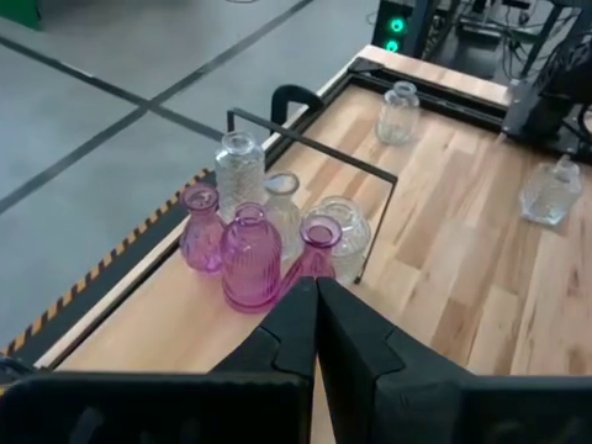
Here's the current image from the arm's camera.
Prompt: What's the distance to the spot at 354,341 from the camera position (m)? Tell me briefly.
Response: Close to 0.07m.

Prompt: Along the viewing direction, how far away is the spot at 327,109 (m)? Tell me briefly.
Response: Roughly 0.78m from the viewpoint.

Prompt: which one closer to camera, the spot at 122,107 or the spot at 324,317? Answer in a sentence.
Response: The closer one is the spot at 324,317.

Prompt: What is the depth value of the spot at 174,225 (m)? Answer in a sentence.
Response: The spot at 174,225 sits about 1.65m away.

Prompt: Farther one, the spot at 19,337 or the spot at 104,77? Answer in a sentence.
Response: The spot at 104,77 is the more distant one.

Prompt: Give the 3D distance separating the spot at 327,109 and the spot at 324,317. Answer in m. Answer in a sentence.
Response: I get 0.73m.

